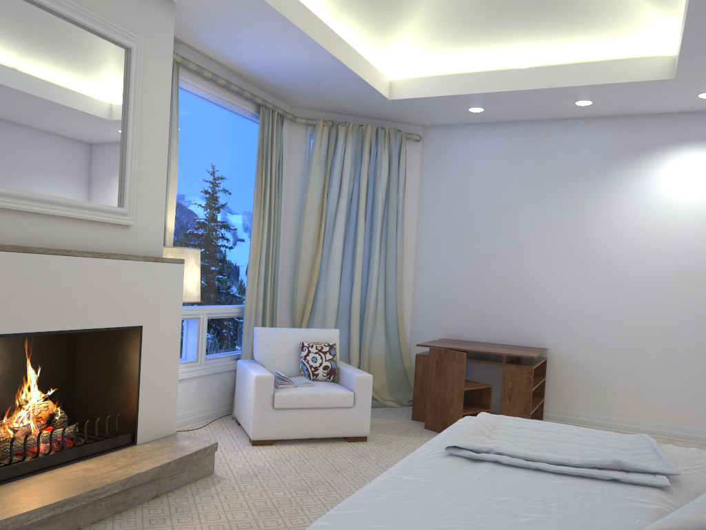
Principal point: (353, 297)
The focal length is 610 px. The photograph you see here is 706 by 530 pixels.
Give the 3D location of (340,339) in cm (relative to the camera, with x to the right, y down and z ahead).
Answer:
(-11, 37, 531)

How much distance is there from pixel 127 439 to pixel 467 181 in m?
3.60

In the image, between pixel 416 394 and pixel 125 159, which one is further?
pixel 416 394

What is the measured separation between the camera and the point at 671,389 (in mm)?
4712

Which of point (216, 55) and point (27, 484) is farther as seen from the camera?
point (216, 55)

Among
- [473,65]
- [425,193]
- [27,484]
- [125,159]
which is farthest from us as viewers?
[425,193]

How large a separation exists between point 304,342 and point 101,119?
6.59 feet

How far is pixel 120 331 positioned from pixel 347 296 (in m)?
2.46

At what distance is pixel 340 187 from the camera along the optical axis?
522 centimetres

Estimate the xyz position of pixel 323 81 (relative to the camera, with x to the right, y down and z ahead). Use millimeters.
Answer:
(-213, -1573, 4448)

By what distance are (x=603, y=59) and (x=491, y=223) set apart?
1552mm

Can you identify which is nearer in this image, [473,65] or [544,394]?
[473,65]

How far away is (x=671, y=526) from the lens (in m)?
1.41

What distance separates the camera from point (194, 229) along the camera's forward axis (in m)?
4.25

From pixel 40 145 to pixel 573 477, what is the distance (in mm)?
2445

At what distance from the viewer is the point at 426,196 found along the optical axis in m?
5.54

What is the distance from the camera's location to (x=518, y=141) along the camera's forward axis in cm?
520

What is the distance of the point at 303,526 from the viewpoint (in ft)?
8.65

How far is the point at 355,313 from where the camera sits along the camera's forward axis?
5.28 metres

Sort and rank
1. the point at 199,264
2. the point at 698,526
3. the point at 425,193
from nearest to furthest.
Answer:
1. the point at 698,526
2. the point at 199,264
3. the point at 425,193

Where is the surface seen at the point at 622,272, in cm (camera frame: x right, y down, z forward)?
(215, -20, 486)

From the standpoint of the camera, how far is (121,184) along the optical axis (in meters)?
3.02

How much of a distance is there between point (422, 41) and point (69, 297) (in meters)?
3.19
